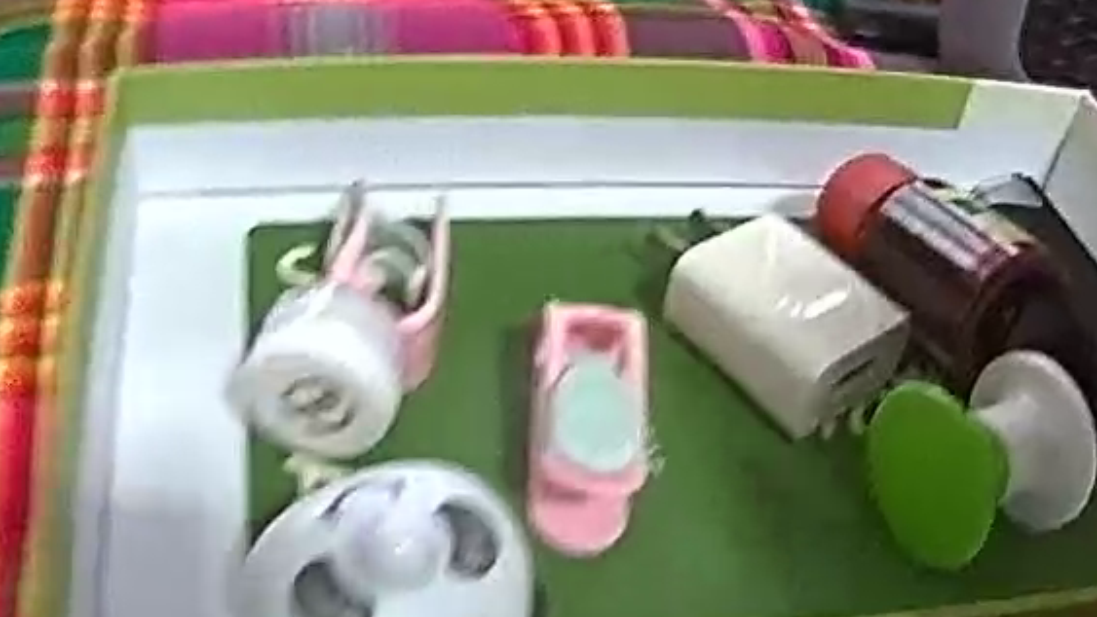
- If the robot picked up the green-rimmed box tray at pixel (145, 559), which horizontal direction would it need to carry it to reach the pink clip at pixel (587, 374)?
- Right
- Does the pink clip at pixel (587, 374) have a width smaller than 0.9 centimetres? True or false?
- False
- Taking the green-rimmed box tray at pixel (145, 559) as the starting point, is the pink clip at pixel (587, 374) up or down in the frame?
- Up
